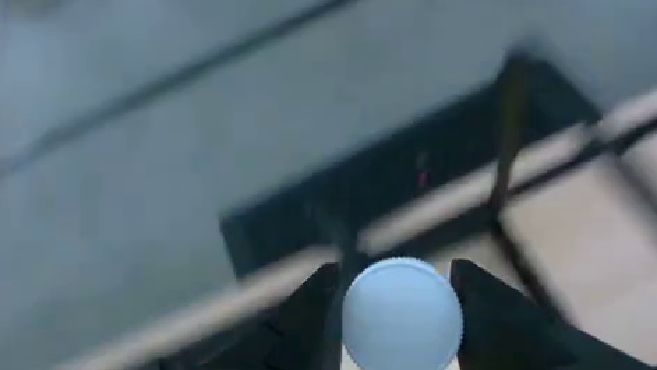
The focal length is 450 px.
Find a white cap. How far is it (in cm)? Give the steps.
Location: (403, 319)
Opposite edges: (343, 321), (462, 321)
Apparent size = 462 - 343 = 119 px
True size ≈ 2.4 cm
Distance = focal length × true size / apparent size = 450 × 2.4 / 119 = 9.1 cm
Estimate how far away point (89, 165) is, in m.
1.57
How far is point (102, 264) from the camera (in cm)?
135.9
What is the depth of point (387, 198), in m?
0.64
